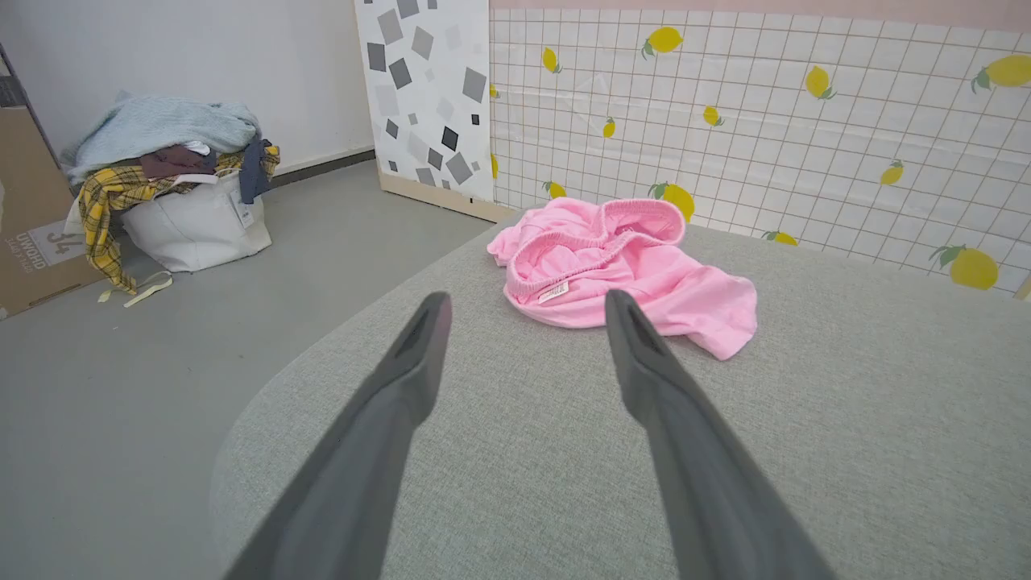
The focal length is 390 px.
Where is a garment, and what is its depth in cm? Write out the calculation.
Pixel: (620, 271)
Edge pixels: (492, 240), (757, 293)
Apparent span = sqrt((757 - 492)^2 + (293 - 240)^2) = 270 px
Real span: about 25.0 cm
Depth = focal length * real span / apparent span = 390 * 25.0 / 270 = 36.1 cm
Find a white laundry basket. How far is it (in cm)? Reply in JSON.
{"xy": [184, 217], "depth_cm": 103.4}
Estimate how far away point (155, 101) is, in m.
0.971
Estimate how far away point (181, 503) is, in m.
0.563
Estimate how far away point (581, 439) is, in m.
0.240
